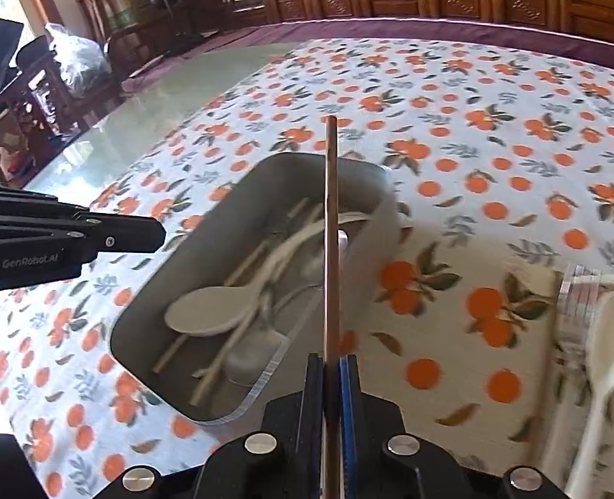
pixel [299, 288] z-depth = 280 mm
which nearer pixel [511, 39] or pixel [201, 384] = Pixel [201, 384]
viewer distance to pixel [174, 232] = 378 mm
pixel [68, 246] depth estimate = 133 mm
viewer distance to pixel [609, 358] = 174 mm
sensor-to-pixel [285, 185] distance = 335 mm
